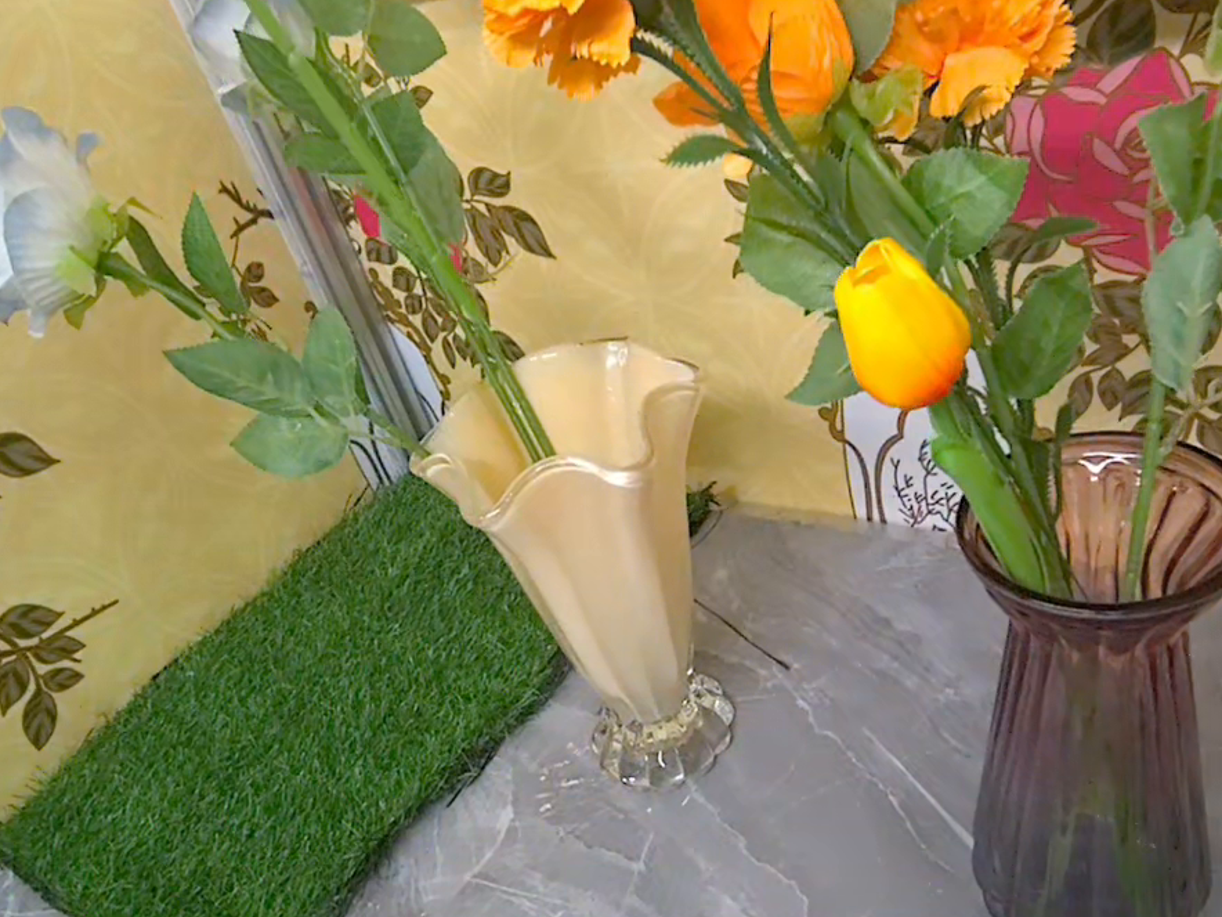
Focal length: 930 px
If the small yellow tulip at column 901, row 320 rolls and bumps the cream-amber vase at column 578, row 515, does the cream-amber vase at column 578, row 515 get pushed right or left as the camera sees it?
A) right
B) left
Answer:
B
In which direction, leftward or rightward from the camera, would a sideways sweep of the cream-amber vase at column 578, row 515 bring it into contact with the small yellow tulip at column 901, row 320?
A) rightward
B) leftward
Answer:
A
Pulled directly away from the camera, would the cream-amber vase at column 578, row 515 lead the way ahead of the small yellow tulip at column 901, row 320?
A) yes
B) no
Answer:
A
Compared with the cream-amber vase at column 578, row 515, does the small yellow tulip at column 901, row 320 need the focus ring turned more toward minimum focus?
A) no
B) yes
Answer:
B
